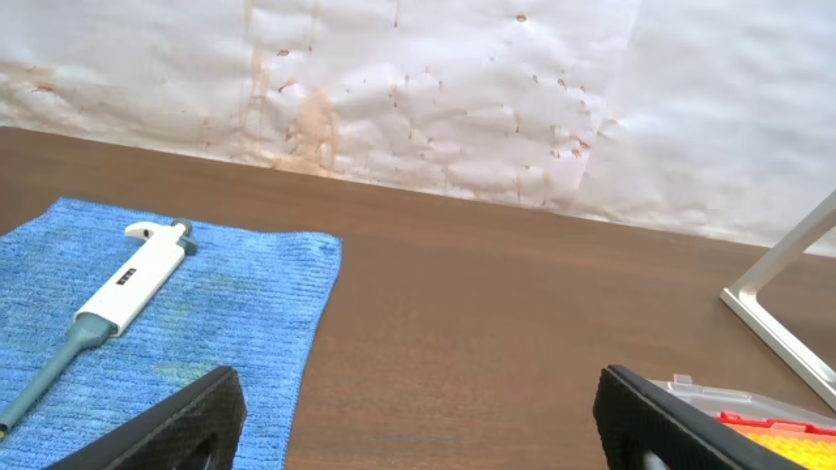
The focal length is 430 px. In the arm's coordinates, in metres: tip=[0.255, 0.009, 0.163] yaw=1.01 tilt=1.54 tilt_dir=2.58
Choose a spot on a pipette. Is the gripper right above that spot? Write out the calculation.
Pipette: at (124, 290)
Going straight down, the gripper lands: below the picture
Gap right in the picture ≈ -0.202 m
Gap up in the picture ≈ 0.174 m
Picture right, in the arm's axes = (cos(yaw), sin(yaw)) = (cos(1.01), sin(1.01)) = (0.532, 0.847)
Picture up, in the arm's axes = (-sin(yaw), cos(yaw)) = (-0.847, 0.532)
Move = gap right × picture right + gap up × picture up = -0.202 × (0.532, 0.847) + 0.174 × (-0.847, 0.532) = (-0.255, -0.079) m
Goal = tip + move = (0.255, 0.009) + (-0.255, -0.079) = (0.000, -0.070) m
Length of the move = √((-0.255)² + (-0.079)²) = 0.267 m
Lined up (within 0.02 m)? 0.267 ≥ 0.02, so no
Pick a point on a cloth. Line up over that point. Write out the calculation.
Cloth: at (250, 313)
Going straight down, the gripper lands: below the picture
Gap right in the picture ≈ -0.115 m
Gap up in the picture ≈ 0.194 m
Picture right, in the arm's axes = (cos(yaw), sin(yaw)) = (cos(1.01), sin(1.01)) = (0.532, 0.847)
Picture up, in the arm's axes = (-sin(yaw), cos(yaw)) = (-0.847, 0.532)
Move = gap right × picture right + gap up × picture up = -0.115 × (0.532, 0.847) + 0.194 × (-0.847, 0.532) = (-0.225, 0.006) m
Goal = tip + move = (0.255, 0.009) + (-0.225, 0.006) = (0.030, 0.015) m
Length of the move = √((-0.225)² + 0.006²) = 0.225 m
Lined up before moving (within 0.02 m)? 0.225 ≥ 0.02, so no
